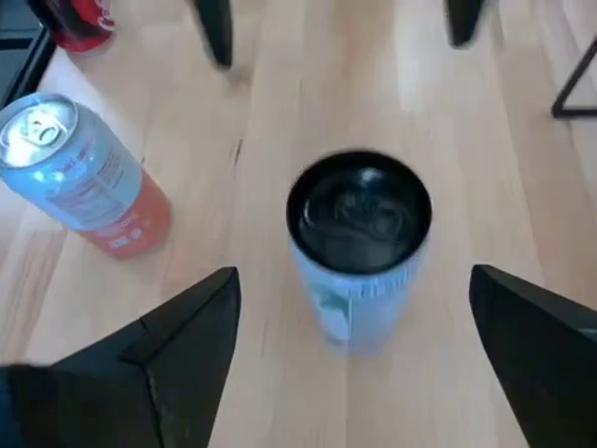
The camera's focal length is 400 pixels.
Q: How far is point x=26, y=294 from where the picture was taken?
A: Approx. 12.9 in
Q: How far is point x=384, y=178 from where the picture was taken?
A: Approx. 6.3 in
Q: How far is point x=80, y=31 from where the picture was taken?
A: Approx. 16.7 in
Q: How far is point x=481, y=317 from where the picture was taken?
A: Approx. 3.9 in
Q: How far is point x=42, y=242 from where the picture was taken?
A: Approx. 13.7 in
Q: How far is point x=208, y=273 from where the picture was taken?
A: Approx. 12.5 in
